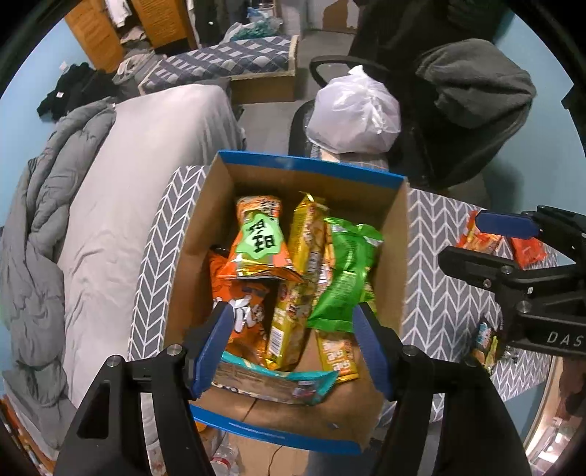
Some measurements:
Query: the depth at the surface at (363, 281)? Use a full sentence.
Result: The surface at (363, 281) appears at a camera distance of 21.8cm.
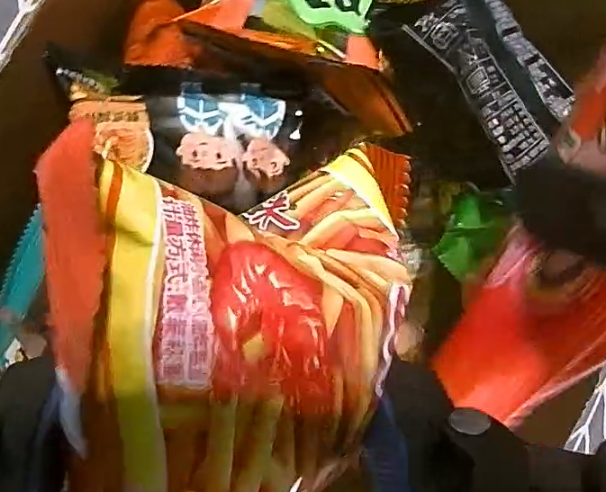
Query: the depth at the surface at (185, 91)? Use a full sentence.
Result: The surface at (185, 91) appears at a camera distance of 15.8cm.
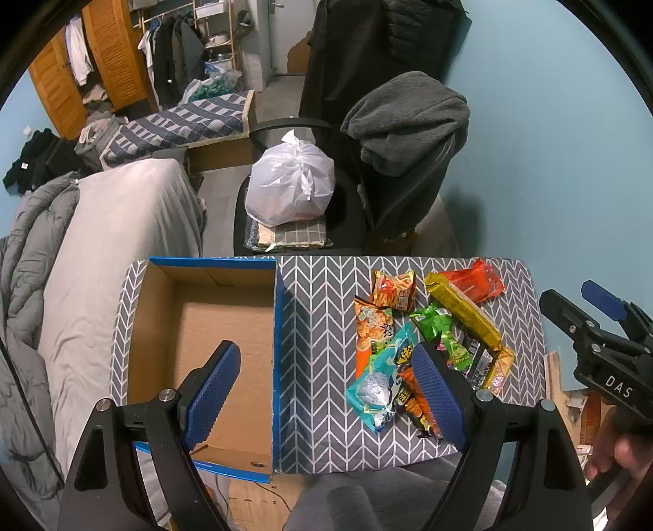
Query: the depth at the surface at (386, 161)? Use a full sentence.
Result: The surface at (386, 161) appears at a camera distance of 50.8cm.
